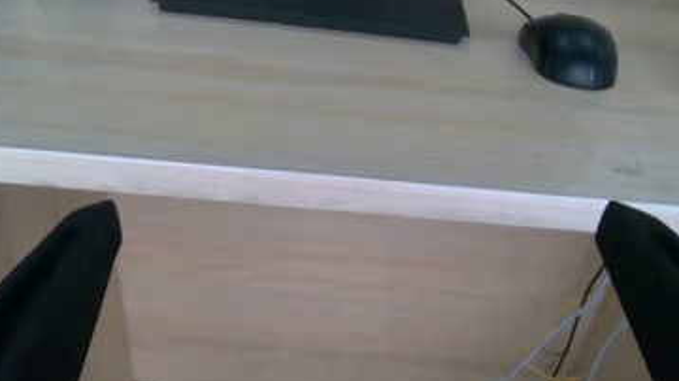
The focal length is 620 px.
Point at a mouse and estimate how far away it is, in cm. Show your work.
Location: (568, 44)
Opposite edges: (520, 42), (616, 58)
Size in the image = sqrt((616 - 520)**2 + (58 - 42)**2) = 97 px
Actual size ~ 6.1 cm
Distance from the camera = focal length * actual size / size in the image = 620 * 6.1 / 97 = 39.0 cm
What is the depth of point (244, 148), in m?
0.283
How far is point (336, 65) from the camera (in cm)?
37.1
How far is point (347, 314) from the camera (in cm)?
92.0
